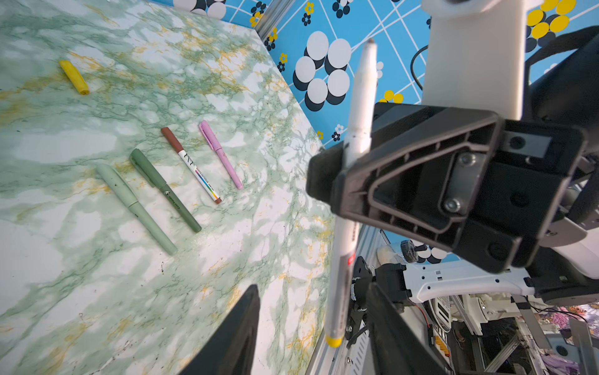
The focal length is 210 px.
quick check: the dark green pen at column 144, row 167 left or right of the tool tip Left.
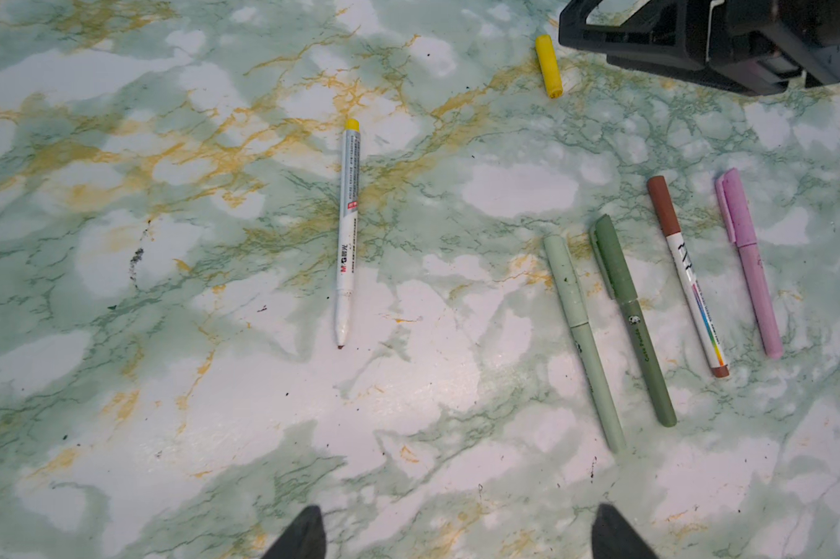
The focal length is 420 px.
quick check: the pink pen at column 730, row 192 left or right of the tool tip Right.
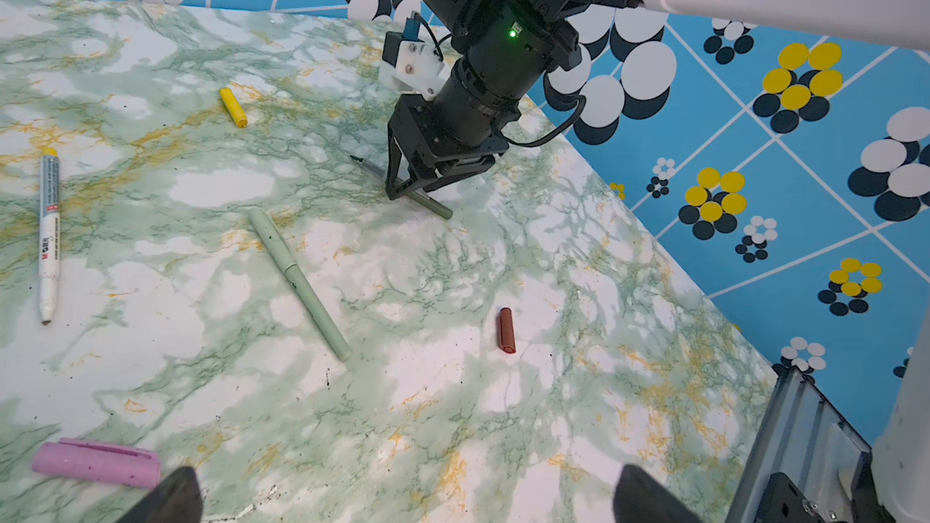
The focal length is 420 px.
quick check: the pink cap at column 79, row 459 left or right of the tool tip Left.
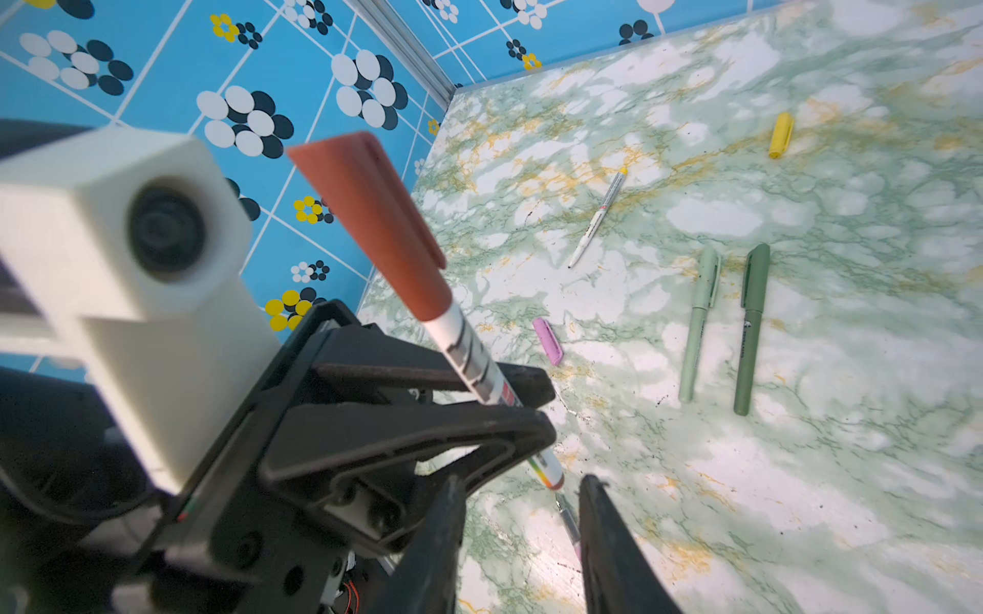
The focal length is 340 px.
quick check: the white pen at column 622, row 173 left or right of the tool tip Right.
